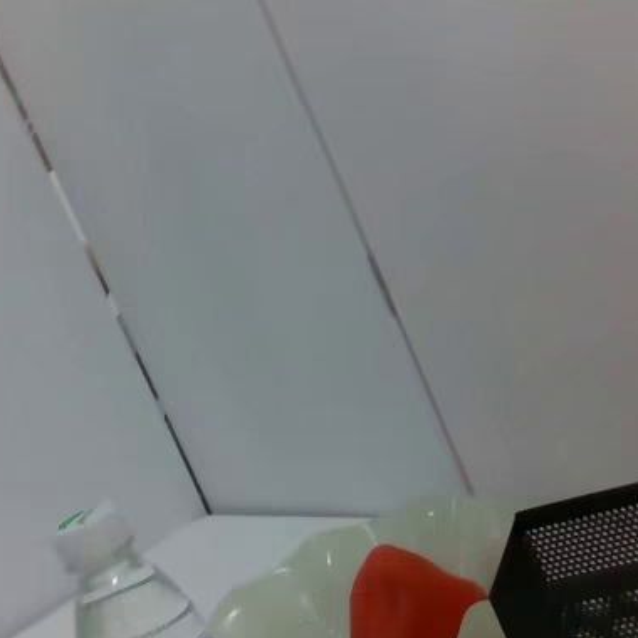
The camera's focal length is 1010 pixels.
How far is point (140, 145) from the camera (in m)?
0.86
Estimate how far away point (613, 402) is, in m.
0.60
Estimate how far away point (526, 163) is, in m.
0.57
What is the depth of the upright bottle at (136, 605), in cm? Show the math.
True span ≈ 5.0 cm
Endpoints: (74, 620), (185, 595)
Apparent span = √((185 - 74)² + (620 - 595)²) = 114 px
Depth = focal length · true span / apparent span = 1010 · 5.0 / 114 = 44.3 cm
